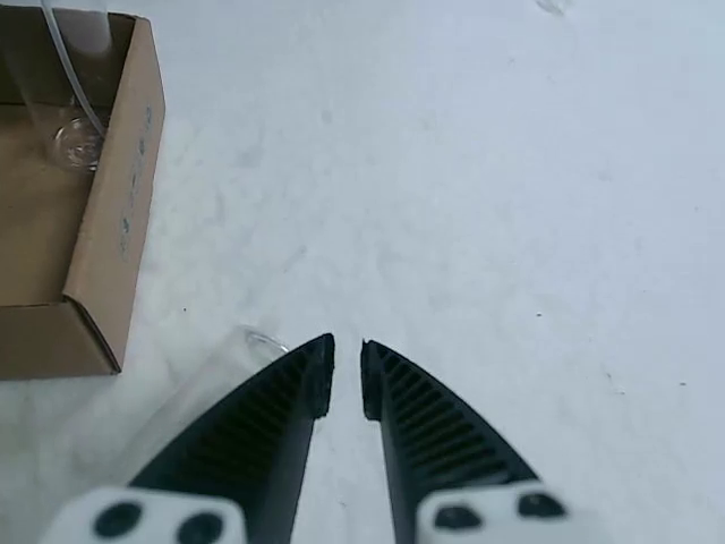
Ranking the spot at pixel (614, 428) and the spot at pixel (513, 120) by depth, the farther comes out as the spot at pixel (513, 120).
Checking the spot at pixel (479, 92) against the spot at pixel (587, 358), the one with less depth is the spot at pixel (587, 358).
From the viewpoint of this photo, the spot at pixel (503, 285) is 0.24 metres away.
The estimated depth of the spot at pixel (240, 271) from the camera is 0.22 metres.
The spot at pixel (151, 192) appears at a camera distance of 0.23 metres.
